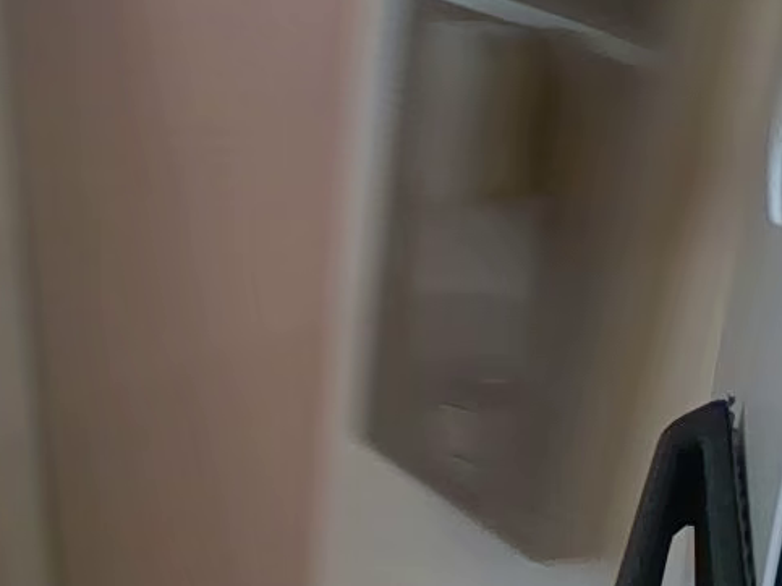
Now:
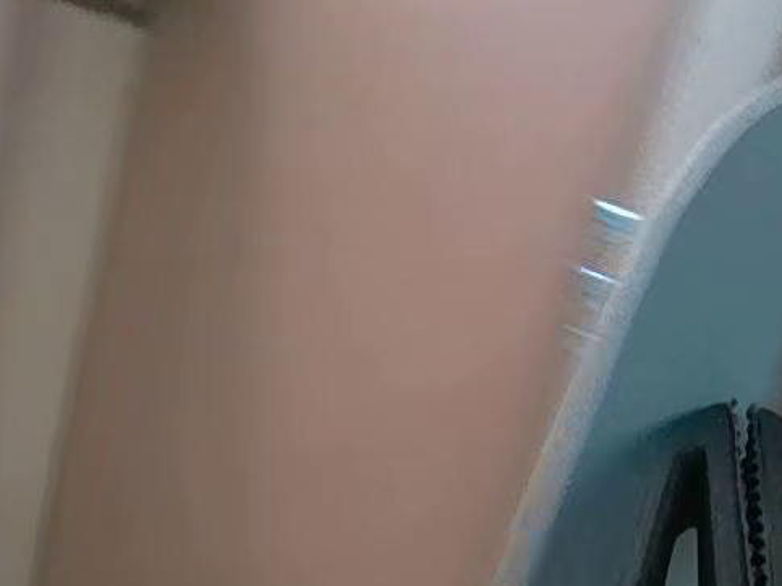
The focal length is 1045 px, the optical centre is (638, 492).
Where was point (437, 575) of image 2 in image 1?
[323, 273]
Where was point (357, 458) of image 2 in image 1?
[240, 171]
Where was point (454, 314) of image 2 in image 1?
[286, 9]
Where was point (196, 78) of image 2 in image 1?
out of view
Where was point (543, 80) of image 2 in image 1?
out of view
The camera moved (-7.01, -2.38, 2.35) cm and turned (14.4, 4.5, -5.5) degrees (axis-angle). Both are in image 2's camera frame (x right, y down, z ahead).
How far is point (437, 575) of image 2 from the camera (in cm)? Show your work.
Same point in image 1: (323, 273)
Lens distortion: small
Without the rotation = (323, 273) rotated by (-14.4, -4.5, 5.5) degrees = (250, 503)
Parallax in x = 250 - 437 = -187 px
Pixels from centre = 250 - 638 = -388 px
Depth = (focal length × move right - pixels from centre × move ahead) / parallax = (1045 × (-7.01) - (-388) × 2.35) / (-187) = (-7325.45 - (-911.8)) / (-187) = -6413.65 / (-187) = 34.3 cm
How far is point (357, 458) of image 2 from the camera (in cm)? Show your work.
Same point in image 1: (240, 171)
Lens distortion: small
Without the rotation = (240, 171) rotated by (-14.4, -4.5, 5.5) degrees = (185, 398)
Parallax in x = 185 - 357 = -172 px
Pixels from centre = 185 - 638 = -453 px
Depth = (focal length × move right - pixels from centre × move ahead) / parallax = (1045 × (-7.01) - (-453) × 2.35) / (-172) = (-7325.45 - (-1064.55)) / (-172) = -6260.9 / (-172) = 36.4 cm
